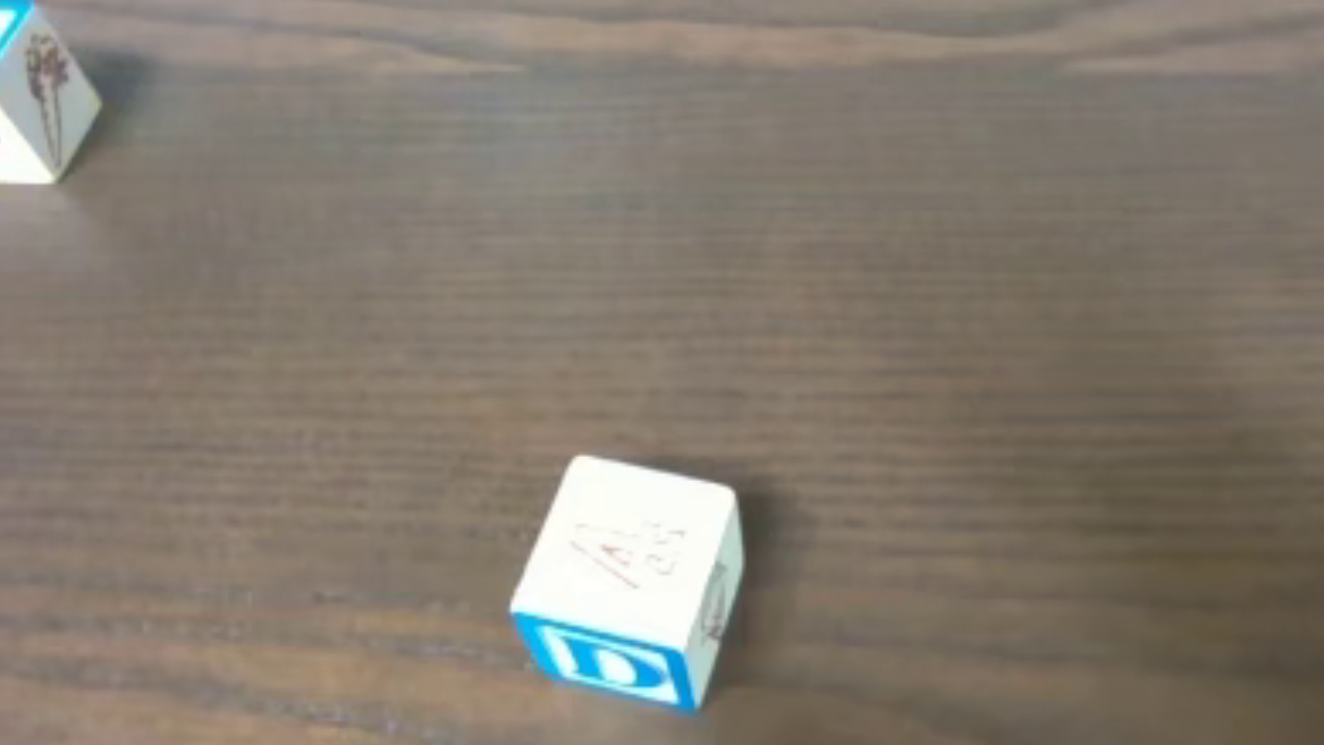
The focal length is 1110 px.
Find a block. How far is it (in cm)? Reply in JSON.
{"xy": [634, 569], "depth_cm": 17.8}
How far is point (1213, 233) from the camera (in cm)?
25.3
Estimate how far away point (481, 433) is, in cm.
22.8
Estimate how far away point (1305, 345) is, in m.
0.236
